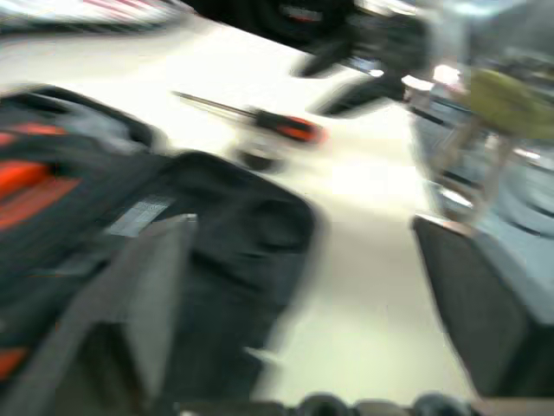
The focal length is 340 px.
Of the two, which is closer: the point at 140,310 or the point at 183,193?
the point at 140,310

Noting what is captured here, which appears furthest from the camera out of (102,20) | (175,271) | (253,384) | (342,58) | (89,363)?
(102,20)

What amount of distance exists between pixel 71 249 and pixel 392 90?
25.9cm

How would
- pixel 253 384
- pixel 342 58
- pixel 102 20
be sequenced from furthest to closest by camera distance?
1. pixel 102 20
2. pixel 342 58
3. pixel 253 384

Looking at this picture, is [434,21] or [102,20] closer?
[434,21]

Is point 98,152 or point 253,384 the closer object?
point 253,384

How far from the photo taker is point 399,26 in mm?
279

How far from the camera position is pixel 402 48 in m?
0.277

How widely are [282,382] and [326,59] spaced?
11.44 inches

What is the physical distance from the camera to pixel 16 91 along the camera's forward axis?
0.298m

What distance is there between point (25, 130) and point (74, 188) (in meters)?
0.082

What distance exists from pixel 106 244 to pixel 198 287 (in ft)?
0.197

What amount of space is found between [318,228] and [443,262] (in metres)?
0.186

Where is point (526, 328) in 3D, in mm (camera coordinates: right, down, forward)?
(47, 23, 63)

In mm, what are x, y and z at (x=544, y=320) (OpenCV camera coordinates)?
(49, 20, 61)

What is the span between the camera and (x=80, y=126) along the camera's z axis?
0.942 feet

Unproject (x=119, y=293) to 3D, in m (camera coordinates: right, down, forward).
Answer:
(-0.031, 0.017, 0.067)

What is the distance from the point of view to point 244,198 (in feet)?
0.885

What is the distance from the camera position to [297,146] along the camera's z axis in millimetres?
386

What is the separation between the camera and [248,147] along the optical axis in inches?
13.87

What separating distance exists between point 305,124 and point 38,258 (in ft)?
0.977

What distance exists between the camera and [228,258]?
0.726 feet

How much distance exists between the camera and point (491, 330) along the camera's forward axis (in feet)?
0.233
